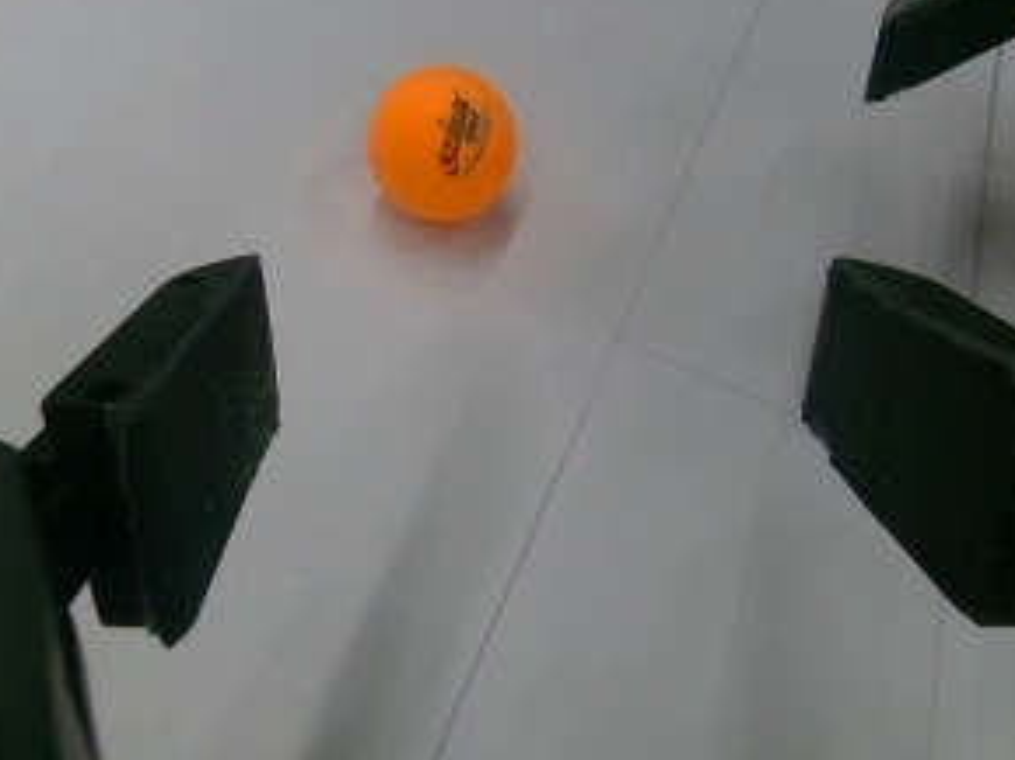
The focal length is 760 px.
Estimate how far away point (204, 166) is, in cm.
21.7
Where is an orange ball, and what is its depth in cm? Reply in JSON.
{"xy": [446, 141], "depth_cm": 18.5}
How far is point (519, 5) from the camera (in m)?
0.282
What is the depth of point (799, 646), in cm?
16.4
